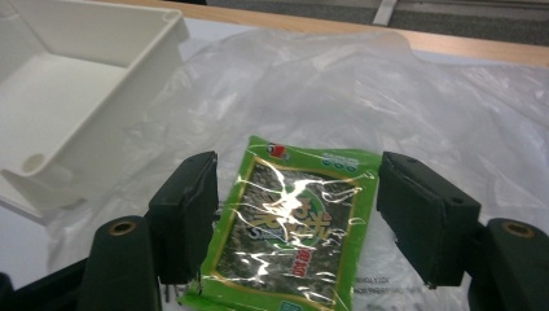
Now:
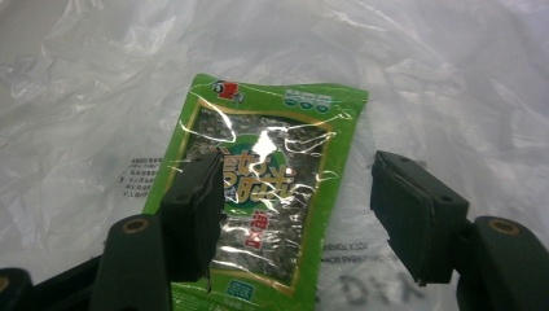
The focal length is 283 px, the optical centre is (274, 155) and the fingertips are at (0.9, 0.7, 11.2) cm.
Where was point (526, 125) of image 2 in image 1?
[505, 189]
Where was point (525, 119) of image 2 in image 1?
[503, 186]
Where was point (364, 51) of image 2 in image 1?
[383, 127]
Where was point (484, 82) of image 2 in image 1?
[474, 156]
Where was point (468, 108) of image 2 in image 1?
[463, 174]
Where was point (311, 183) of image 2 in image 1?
[343, 226]
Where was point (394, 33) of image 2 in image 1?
[405, 116]
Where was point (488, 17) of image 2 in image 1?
[473, 111]
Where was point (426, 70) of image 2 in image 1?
[430, 144]
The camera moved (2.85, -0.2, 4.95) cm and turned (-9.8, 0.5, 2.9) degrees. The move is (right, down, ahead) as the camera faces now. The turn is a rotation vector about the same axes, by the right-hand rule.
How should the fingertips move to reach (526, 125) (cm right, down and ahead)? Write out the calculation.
In image 1: (505, 189)
Lens distortion: small
Corrected for the turn = (505, 189) rotated by (9.8, -0.5, -2.9) degrees = (501, 129)
Shift in x = 501 - 526 = -25 px
Pixels from centre = 501 - 274 = 227 px
Depth = (focal length * move right - pixels from centre * move ahead) / shift = (283 * 2.85 - 227 * 4.95) / (-25) = (806.55 - 1123.65) / (-25) = -317.1 / (-25) = 12.7 cm
Right of the camera ≈ 11.5 cm
Down from the camera ≈ -1.3 cm
From the fingertips = (right, down, depth) - fingertips = (11.5, -1.3, 12.7) - (0.9, 0.7, 11.2) = (10.6, -2.0, 1.5) cm
Between the fingers? no
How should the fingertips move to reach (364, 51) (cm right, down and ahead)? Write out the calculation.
In image 1: (383, 127)
Lens distortion: small
Corrected for the turn = (383, 127) rotated by (9.8, -0.5, -2.9) degrees = (381, 71)
Shift in y = 71 - 51 = 20 px
Pixels from centre = 71 - 155 = -84 px
Depth = (focal length * move down - pixels from centre * move ahead) / shift = (283 * (-0.2) - (-84) * 4.95) / 20 = (-56.6 - (-415.8)) / 20 = 359.2 / 20 = 18.0 cm
Right of the camera = (x - centre x) * depth / focal length = (364 - 274) * 18.0 / 283 = 5.7 cm
Down from the camera = (y - centre y) * depth / focal length = (51 - 155) * 18.0 / 283 = -6.6 cm
From the fingertips = (right, down, depth) - fingertips = (5.7, -6.6, 18.0) - (0.9, 0.7, 11.2) = (4.8, -7.3, 6.8) cm
Between the fingers? no
